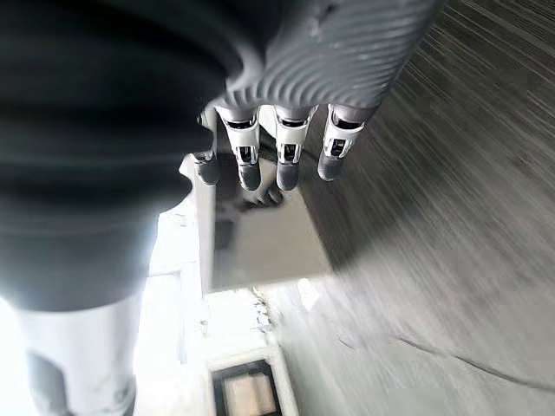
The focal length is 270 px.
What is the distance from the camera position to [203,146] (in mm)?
80

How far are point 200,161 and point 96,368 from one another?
108mm

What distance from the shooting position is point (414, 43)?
98 millimetres

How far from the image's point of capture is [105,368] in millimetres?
63

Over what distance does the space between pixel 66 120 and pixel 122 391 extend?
0.07m

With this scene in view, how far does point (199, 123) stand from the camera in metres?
0.08

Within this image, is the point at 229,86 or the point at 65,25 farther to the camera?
the point at 229,86

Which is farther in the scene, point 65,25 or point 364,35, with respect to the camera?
point 364,35

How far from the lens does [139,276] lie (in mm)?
64

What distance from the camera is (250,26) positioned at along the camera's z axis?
0.187ft

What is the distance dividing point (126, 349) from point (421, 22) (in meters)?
0.12

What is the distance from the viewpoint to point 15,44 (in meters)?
0.04

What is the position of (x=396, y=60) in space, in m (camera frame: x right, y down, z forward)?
(0.043, -0.053, 0.089)

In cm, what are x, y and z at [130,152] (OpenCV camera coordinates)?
(-2.6, -1.4, 5.2)

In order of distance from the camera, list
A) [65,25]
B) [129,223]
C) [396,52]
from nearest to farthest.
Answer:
[65,25] → [129,223] → [396,52]

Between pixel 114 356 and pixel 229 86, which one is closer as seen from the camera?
pixel 114 356

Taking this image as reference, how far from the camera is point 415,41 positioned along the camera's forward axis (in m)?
0.10

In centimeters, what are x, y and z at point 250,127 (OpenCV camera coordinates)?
(-0.8, -5.3, 15.2)

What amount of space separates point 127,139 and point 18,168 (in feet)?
0.06

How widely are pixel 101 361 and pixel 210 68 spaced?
0.07m

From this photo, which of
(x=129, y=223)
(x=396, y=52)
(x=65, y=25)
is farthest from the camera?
(x=396, y=52)

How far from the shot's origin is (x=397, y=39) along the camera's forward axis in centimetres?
7.8

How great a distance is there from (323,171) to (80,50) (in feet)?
0.57
